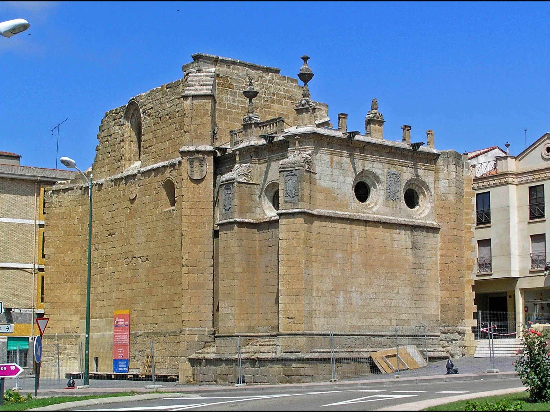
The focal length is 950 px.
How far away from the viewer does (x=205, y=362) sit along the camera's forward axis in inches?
1343

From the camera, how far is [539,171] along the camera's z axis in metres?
44.3

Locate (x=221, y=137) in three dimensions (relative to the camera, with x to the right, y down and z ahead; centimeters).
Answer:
(-210, -269, 3734)

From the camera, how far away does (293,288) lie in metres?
31.8

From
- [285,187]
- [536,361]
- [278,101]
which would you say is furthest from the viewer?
[278,101]

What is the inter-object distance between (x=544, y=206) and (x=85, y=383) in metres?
22.9

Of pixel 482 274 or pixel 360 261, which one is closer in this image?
pixel 360 261

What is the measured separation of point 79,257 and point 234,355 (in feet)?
45.4

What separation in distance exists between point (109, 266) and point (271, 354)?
12.1 meters

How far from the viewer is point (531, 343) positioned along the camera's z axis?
2086cm

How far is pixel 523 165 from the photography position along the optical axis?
4547 cm

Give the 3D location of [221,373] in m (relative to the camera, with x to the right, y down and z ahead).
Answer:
(-1.89, 5.89, 33.44)

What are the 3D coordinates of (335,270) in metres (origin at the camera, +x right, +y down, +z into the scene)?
(2.07, 2.23, 32.81)

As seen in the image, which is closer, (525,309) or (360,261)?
(360,261)

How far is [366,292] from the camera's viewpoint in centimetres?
3353

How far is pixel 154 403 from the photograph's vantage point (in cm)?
2436

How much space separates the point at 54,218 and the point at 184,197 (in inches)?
458

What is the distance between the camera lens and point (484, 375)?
2864 centimetres

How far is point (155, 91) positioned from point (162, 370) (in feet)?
37.6

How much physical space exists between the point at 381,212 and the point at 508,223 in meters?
13.0

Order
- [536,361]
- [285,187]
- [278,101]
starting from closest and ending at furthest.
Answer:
1. [536,361]
2. [285,187]
3. [278,101]

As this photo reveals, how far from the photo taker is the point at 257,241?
3453cm

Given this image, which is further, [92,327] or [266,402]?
[92,327]
